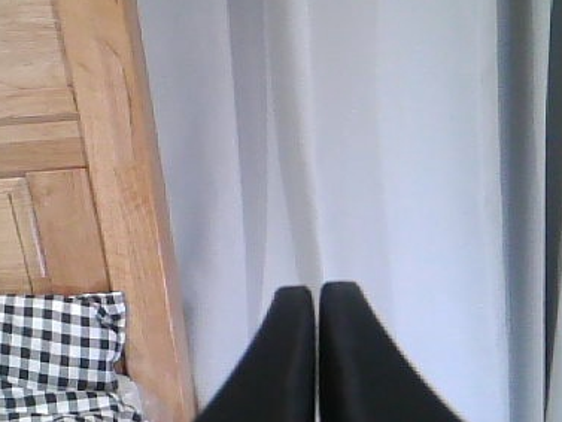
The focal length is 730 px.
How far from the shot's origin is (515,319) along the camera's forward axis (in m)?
1.054

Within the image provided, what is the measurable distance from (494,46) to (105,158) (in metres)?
0.441

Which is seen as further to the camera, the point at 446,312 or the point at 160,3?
the point at 446,312

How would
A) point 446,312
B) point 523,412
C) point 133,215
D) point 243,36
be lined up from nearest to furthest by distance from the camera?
point 133,215 < point 243,36 < point 446,312 < point 523,412

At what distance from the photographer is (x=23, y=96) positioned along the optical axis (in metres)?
0.735

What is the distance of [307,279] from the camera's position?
0.887m

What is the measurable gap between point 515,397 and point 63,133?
0.763 m

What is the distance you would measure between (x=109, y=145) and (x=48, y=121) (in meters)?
0.065

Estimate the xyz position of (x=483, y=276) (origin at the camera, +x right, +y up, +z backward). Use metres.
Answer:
(0.249, -0.080, -0.904)

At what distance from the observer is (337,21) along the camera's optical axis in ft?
2.595

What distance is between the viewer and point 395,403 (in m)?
0.084

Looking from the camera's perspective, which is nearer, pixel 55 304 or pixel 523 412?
pixel 55 304

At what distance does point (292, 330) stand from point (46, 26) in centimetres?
67.3

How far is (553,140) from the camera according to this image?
0.970 meters

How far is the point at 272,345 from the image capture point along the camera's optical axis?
0.098 meters

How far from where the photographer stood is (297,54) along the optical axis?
772mm

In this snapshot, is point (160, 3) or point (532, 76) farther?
point (532, 76)

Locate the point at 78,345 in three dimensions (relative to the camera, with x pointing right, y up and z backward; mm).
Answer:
(-211, -139, -802)

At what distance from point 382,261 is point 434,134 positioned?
0.168 meters

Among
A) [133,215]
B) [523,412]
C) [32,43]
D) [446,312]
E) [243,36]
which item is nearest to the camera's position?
[32,43]

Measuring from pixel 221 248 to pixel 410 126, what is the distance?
0.907 feet

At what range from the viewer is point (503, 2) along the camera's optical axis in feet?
2.817

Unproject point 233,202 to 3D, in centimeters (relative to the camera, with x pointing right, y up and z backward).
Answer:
(-5.8, 1.1, -91.0)
